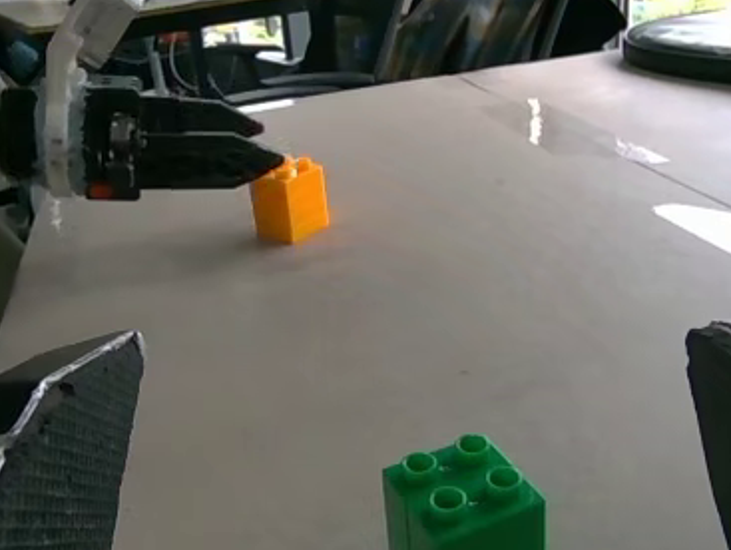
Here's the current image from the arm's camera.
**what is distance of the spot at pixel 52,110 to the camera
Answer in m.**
Roughly 0.397 m from the viewpoint.

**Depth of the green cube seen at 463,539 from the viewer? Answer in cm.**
Somewhere near 18.8 cm.

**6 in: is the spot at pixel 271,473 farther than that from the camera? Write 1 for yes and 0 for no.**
1

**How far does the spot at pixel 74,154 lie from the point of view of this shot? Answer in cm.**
The depth is 40.7 cm.

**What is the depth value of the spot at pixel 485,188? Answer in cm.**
Roughly 49.8 cm.

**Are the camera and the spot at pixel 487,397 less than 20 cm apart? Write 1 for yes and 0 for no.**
0

